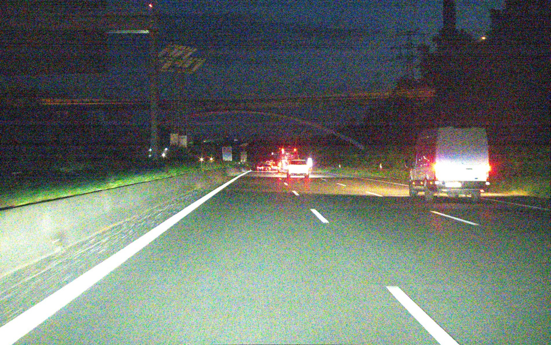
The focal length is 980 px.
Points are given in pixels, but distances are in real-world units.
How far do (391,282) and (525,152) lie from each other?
51464 millimetres

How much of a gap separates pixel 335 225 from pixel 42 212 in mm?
8505

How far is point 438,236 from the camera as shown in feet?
62.5

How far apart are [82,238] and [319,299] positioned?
24.3 ft

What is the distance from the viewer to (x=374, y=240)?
59.5ft

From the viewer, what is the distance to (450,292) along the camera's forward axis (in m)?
11.1

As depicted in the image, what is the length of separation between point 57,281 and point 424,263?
536 cm

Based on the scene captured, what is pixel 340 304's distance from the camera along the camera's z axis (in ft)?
33.3

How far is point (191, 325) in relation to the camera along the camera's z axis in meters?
8.81

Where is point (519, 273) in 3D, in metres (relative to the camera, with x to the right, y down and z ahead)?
(3.24, 1.37, 12.99)

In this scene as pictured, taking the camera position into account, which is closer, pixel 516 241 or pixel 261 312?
pixel 261 312

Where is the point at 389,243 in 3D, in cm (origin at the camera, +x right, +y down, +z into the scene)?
(205, 131, 1742)

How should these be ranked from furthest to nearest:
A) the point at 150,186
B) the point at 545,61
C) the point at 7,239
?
the point at 545,61 > the point at 150,186 > the point at 7,239

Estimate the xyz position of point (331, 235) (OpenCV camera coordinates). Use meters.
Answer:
(1.11, 1.28, 18.88)

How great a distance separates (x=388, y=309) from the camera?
9.89 meters

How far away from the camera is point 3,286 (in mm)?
11282

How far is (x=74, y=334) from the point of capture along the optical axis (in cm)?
836

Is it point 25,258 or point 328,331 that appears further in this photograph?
point 25,258

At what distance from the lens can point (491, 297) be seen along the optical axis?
427 inches

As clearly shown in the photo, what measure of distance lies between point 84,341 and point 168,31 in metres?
35.3

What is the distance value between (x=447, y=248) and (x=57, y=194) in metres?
6.71

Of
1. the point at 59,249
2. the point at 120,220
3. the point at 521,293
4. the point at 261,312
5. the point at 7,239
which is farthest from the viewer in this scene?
the point at 120,220

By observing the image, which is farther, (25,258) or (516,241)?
(516,241)
